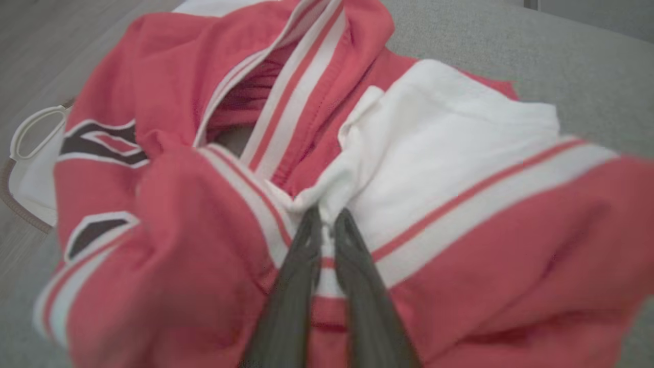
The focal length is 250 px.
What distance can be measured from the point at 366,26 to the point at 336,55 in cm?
2.4

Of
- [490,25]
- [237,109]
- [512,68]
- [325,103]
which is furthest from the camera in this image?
[490,25]

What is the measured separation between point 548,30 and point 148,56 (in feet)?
0.882

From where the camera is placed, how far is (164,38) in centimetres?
13.7

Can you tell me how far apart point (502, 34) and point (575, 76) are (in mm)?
54

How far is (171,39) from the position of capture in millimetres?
137

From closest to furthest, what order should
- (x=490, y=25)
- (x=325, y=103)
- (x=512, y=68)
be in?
(x=325, y=103)
(x=512, y=68)
(x=490, y=25)

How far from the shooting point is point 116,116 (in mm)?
125

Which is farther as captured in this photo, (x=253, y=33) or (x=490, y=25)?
(x=490, y=25)

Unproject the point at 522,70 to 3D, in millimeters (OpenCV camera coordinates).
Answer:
(121, -77, 150)

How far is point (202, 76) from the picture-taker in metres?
0.126

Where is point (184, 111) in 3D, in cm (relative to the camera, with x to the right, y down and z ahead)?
(-6.9, -4.1, 12.0)

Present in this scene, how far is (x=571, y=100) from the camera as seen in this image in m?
0.140

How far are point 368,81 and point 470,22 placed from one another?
0.411ft

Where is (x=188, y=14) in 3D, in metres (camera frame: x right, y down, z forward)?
(-0.084, -0.110, 0.147)

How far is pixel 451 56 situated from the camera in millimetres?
155

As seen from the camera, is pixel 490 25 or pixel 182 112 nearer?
pixel 182 112

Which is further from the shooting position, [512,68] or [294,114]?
[512,68]

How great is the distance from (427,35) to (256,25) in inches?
4.46

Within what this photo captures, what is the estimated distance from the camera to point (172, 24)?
0.140 metres

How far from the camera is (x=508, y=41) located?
0.541ft

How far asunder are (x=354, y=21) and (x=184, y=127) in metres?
0.098

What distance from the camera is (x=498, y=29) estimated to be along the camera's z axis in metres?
0.172
